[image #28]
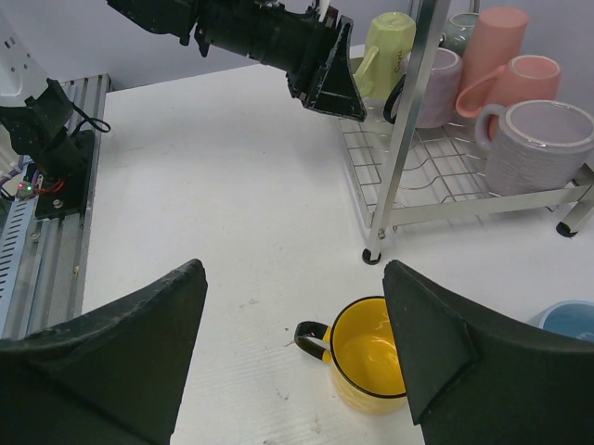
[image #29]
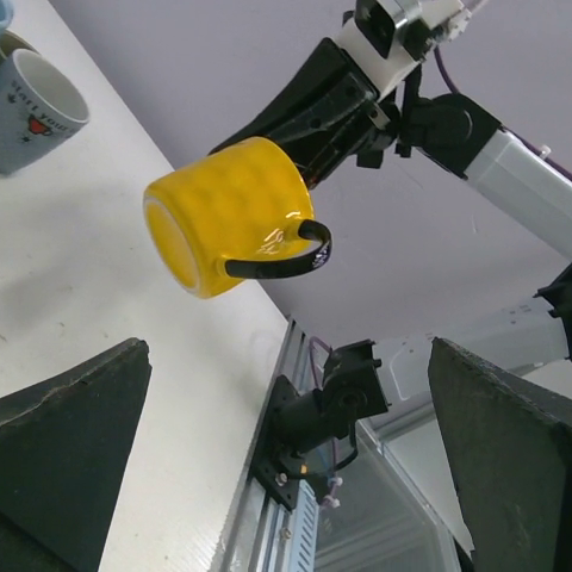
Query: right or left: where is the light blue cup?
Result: Left.
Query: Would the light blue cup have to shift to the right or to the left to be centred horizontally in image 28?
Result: Left.
